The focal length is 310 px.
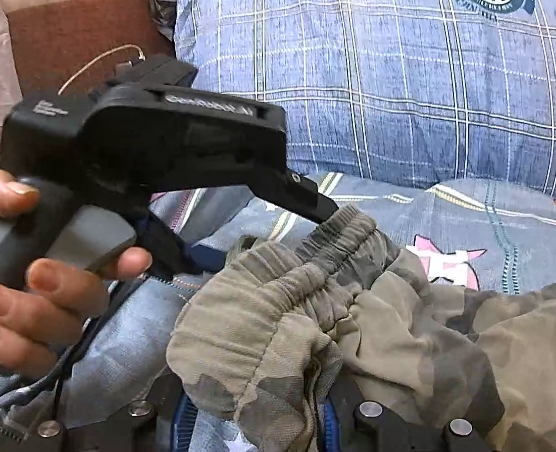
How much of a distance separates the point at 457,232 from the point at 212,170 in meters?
0.249

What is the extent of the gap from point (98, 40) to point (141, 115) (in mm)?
569

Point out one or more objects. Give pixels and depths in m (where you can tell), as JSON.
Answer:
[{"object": "camouflage pants", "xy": [422, 331]}, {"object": "grey-blue quilt", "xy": [513, 223], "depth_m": 0.270}]

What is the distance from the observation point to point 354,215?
158 mm

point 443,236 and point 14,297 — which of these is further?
point 443,236

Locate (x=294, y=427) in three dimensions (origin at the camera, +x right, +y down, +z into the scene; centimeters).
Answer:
(0.6, 6.1, 8.1)

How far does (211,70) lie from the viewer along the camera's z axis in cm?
50.7

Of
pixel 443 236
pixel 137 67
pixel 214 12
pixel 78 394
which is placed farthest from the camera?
pixel 214 12

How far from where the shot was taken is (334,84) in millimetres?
423

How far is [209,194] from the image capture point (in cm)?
36.2

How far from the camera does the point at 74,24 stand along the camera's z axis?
400 mm

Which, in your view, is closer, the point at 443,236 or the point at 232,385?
the point at 232,385

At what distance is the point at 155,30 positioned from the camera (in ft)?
1.856

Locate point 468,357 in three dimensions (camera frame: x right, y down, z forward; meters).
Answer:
(0.087, 0.055, 0.112)

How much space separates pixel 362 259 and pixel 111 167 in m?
0.120

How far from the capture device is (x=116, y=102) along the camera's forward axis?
0.091 metres

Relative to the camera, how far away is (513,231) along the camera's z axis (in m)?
0.257

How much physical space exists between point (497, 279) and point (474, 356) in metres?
0.126
